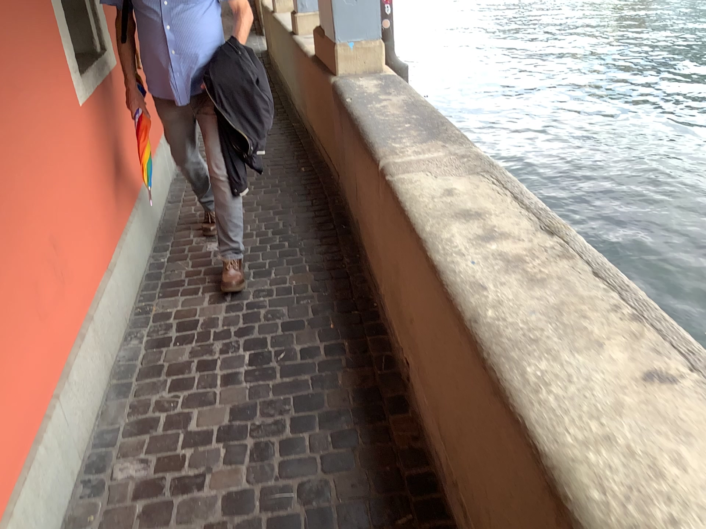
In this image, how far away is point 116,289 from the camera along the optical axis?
241 cm

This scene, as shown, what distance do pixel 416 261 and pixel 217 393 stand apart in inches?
35.0

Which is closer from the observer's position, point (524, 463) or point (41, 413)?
point (524, 463)

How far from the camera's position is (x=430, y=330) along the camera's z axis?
163 cm

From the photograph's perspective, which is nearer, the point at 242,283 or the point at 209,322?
the point at 209,322

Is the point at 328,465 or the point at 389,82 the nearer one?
the point at 328,465

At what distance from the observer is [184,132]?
285cm

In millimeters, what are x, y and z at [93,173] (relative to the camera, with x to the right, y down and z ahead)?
(-1019, -368, 2363)

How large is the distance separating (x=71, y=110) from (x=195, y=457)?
1345mm

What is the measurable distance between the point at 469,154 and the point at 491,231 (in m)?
0.65

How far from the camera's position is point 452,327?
1385 mm

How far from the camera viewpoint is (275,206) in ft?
11.8

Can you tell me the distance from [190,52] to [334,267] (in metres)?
1.15

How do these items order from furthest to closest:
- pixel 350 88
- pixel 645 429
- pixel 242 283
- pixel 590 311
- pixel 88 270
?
1. pixel 350 88
2. pixel 242 283
3. pixel 88 270
4. pixel 590 311
5. pixel 645 429

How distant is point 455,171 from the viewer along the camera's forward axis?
2.05 metres

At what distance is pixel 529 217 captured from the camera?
66.1 inches

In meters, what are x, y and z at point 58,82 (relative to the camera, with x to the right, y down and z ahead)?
(-1.02, -0.64, 2.07)

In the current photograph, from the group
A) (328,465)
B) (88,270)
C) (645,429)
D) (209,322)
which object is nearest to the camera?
(645,429)

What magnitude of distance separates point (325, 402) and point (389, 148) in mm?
998

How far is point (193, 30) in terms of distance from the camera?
8.05 ft

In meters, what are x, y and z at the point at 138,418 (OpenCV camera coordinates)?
(-0.71, 0.53, 2.01)

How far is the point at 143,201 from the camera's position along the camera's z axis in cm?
314

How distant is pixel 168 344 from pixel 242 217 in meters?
0.78
